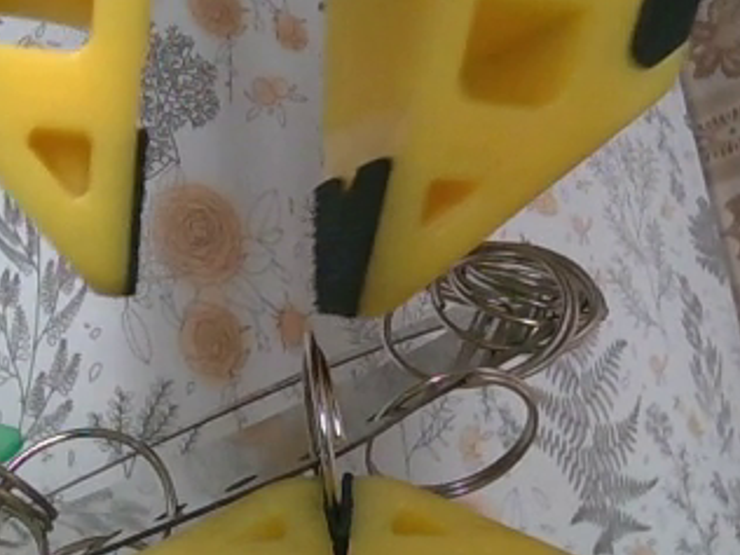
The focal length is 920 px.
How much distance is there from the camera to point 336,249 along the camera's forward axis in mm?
93

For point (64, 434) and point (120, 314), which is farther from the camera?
point (120, 314)

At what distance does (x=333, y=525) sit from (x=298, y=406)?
0.281 meters

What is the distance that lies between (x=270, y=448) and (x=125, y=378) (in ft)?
0.205

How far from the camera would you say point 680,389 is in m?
0.536

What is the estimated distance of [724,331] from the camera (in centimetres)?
58.6

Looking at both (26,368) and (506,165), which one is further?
(26,368)

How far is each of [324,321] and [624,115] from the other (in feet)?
0.976

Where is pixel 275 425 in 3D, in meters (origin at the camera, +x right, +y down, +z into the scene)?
(-0.036, 0.055, 0.351)

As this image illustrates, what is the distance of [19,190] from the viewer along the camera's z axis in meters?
0.076

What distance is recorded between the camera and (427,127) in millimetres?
82

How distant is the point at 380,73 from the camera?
90mm

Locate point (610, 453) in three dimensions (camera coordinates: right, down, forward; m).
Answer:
(0.121, 0.087, 0.479)

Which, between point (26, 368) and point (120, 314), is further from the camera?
point (120, 314)

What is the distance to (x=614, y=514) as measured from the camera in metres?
0.468

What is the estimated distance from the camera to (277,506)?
0.280 feet

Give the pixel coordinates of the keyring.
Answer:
(319, 403)

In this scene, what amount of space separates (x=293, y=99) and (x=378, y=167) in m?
0.327
